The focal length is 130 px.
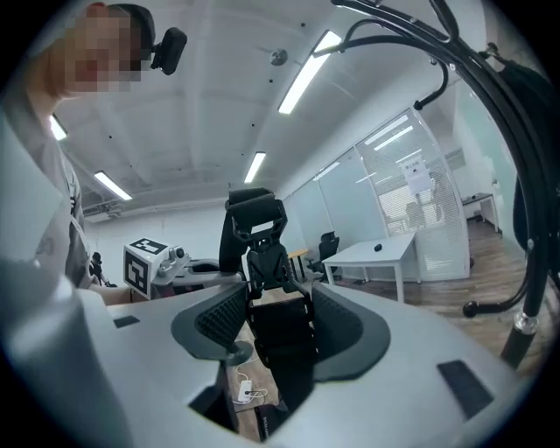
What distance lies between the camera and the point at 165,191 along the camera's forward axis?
3.35 metres

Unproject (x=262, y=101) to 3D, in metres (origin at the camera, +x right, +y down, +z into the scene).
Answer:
(-0.354, -2.270, 2.024)

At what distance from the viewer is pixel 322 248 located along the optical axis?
2.26 meters

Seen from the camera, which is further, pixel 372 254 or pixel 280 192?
pixel 280 192

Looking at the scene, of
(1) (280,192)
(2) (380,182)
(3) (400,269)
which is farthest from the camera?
(1) (280,192)

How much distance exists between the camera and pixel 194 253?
336.6 cm

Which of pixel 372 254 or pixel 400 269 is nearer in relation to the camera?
pixel 400 269

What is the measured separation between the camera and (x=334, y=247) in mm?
2318

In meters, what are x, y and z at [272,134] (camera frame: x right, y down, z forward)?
(-0.206, -2.001, 2.764)

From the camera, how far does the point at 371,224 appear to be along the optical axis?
6.268ft

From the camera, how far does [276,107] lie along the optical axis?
2068 millimetres

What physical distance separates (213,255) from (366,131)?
4.61 meters

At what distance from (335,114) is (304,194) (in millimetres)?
1920

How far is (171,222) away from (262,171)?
3237 millimetres

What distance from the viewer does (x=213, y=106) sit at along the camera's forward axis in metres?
1.82

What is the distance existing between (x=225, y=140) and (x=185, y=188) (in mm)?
2163

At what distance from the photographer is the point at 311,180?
294.5 cm

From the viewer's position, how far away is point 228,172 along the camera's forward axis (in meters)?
4.01

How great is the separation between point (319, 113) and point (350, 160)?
1283 millimetres

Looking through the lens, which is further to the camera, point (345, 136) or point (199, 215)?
point (199, 215)

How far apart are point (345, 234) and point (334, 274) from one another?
0.98 metres

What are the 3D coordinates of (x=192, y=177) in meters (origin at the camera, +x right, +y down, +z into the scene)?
(-2.777, -1.332, 3.546)

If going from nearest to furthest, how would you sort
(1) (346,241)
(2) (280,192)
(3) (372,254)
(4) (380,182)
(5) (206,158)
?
(3) (372,254), (4) (380,182), (1) (346,241), (5) (206,158), (2) (280,192)
